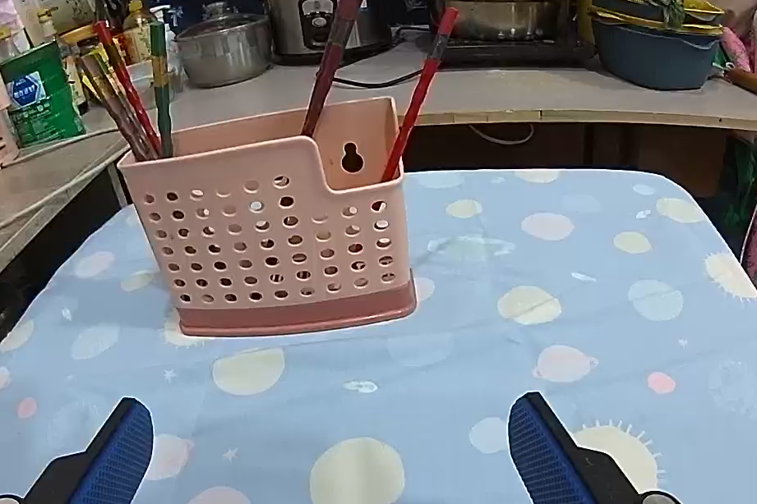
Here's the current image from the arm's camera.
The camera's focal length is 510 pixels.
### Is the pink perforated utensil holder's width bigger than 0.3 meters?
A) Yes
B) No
B

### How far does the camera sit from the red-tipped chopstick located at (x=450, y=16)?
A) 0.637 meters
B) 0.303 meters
B

